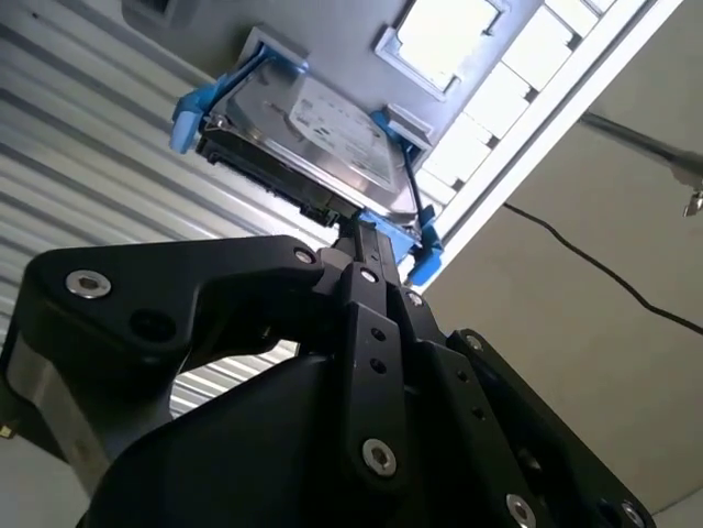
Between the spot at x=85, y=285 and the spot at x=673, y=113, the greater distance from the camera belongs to the spot at x=673, y=113.
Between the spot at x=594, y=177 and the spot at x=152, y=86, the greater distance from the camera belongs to the spot at x=594, y=177.
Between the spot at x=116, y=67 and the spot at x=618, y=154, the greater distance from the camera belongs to the spot at x=618, y=154.
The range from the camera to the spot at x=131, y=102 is 29.7 cm.
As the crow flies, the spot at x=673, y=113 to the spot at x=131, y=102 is 131.7 cm.
